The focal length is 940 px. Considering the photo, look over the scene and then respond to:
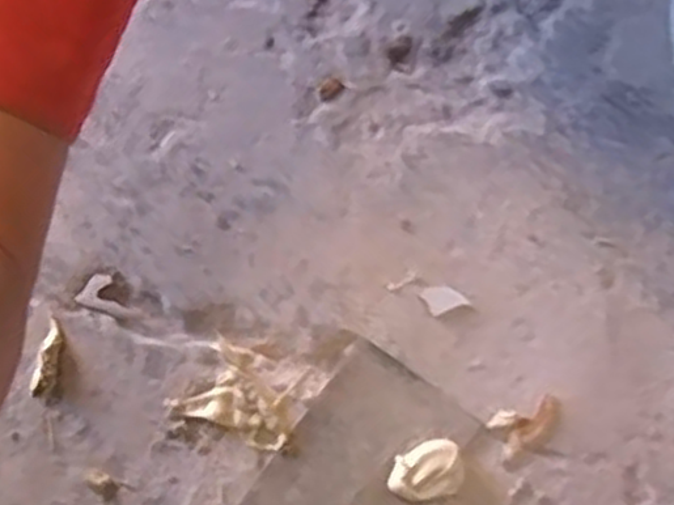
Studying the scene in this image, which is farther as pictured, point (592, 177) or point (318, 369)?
point (592, 177)

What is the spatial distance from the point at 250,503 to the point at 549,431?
0.508ft

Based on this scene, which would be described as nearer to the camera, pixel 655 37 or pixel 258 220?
pixel 258 220

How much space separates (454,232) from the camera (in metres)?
0.528

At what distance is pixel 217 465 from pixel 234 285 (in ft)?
0.309

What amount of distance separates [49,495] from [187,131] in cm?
20.9

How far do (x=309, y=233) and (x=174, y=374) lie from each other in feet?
0.342

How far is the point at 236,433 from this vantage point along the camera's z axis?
0.471 meters

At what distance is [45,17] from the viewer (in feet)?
0.943

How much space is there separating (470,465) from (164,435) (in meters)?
0.154

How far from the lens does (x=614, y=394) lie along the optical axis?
0.523 metres

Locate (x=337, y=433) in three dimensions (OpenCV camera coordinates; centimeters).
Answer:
(-0.1, 9.1, 48.1)

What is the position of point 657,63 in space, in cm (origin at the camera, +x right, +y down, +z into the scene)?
(16.6, -10.1, 58.3)

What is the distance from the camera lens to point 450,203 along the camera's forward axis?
0.533 metres

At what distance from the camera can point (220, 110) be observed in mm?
522

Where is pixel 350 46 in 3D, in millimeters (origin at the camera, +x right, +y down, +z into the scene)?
(3, -112, 546)

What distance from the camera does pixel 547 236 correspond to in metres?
0.539

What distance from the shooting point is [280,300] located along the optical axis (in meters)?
0.497

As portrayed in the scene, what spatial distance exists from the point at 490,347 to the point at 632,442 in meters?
0.084

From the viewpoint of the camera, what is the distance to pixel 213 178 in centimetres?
50.7
